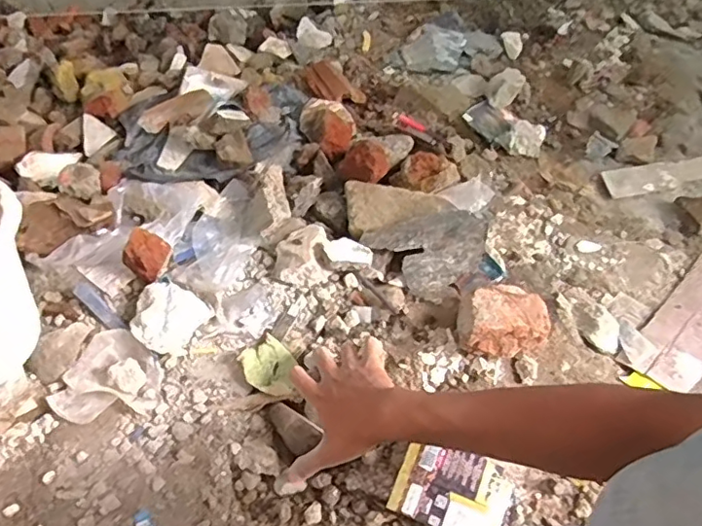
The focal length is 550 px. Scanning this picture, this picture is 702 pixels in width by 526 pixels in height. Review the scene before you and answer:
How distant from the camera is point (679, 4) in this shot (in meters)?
1.251

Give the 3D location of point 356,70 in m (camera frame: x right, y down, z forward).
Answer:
(0.011, -0.347, 1.035)

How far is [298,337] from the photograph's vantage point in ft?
2.302

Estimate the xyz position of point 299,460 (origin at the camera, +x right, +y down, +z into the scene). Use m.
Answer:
(-0.056, 0.215, 0.589)

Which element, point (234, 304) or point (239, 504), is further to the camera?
point (234, 304)

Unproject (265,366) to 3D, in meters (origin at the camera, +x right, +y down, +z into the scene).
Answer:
(-0.103, 0.125, 0.662)

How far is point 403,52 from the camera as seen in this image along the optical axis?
104.7cm

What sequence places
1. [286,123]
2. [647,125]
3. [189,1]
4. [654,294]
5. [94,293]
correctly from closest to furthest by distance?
[94,293]
[654,294]
[286,123]
[647,125]
[189,1]

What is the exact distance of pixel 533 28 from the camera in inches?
46.73

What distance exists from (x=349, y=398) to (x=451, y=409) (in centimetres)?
11.0

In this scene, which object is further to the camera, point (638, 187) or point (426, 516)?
point (638, 187)

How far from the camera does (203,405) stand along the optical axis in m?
0.633

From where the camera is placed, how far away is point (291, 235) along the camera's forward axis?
0.760m

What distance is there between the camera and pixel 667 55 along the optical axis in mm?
1125

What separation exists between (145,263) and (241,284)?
12.3 centimetres

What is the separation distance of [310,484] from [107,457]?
219mm

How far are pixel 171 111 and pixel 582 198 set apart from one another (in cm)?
65.8

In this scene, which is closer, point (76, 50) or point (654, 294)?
point (654, 294)

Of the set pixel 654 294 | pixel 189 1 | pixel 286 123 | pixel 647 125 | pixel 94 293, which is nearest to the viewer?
pixel 94 293

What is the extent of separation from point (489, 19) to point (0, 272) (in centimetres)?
102.6

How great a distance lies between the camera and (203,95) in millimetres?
876

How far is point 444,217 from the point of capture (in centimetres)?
73.2

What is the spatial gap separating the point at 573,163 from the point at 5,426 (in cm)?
87.7
